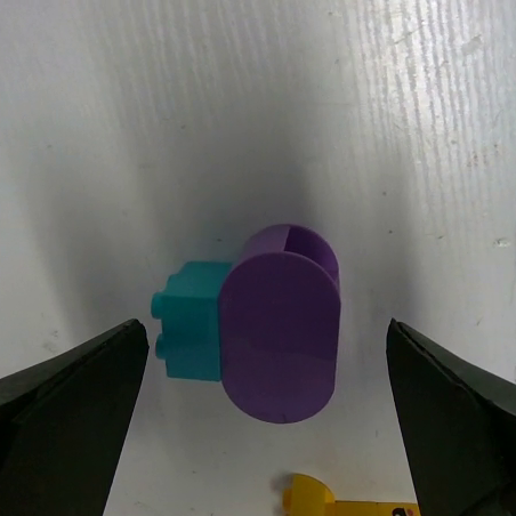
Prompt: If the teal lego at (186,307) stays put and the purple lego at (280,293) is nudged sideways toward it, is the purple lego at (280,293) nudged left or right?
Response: left

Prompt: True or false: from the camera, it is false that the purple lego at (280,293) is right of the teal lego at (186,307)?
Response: false

